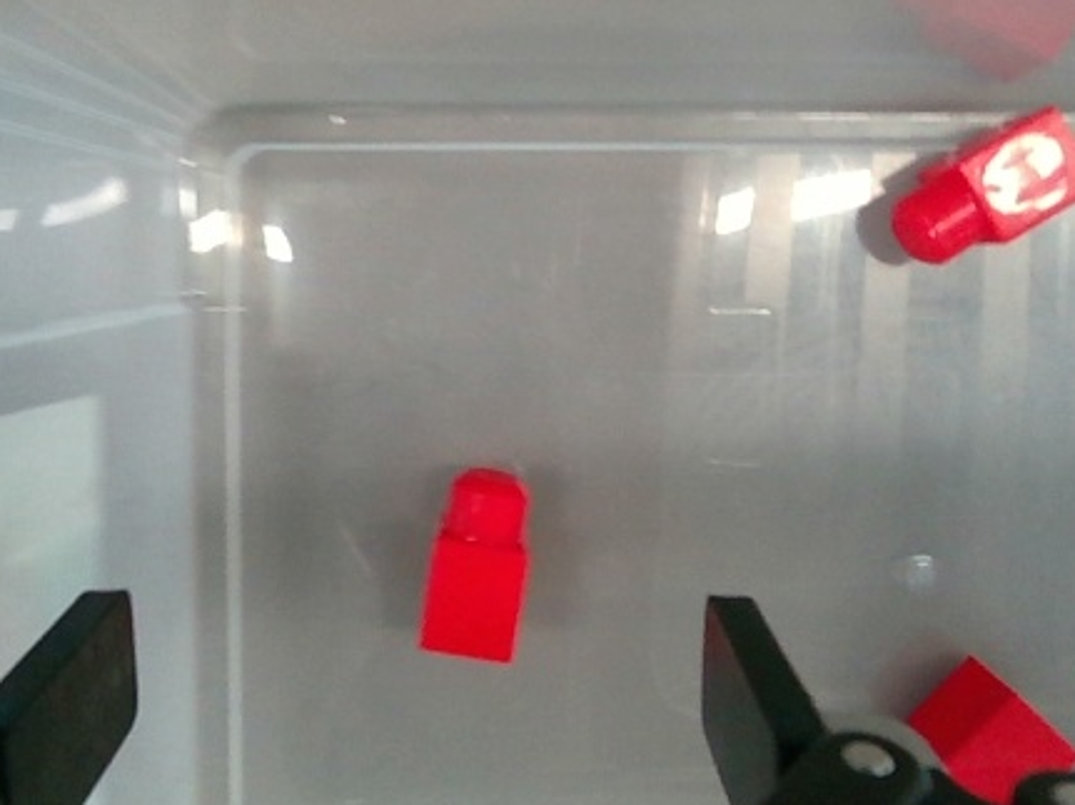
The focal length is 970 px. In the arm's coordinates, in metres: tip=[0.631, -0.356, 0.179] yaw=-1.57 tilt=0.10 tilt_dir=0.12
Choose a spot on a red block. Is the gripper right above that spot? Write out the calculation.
Red block: pixel (477, 566)
Going straight down, the gripper lands at: (455, 479)
Offset right in the image ~ 0.007 m
Offset up in the image ~ -0.026 m
Image right, in the arm's axes = (cos(yaw), sin(yaw)) = (cos(-1.57), sin(-1.57)) = (0.001, -1.000)
Image up, in the arm's axes = (-sin(yaw), cos(yaw)) = (1.000, 0.001)
Move = offset right * image right + offset up * image up = 0.007 * (0.001, -1.000) + (-0.026) * (1.000, 0.001) = (-0.026, -0.007) m
Goal = tip + move = (0.631, -0.356) + (-0.026, -0.007) = (0.605, -0.363) m
Distance to move = sqrt((-0.026)**2 + (-0.007)**2) = 0.027 m
Lined up (within 0.02 m)? 0.027 >= 0.02, so no
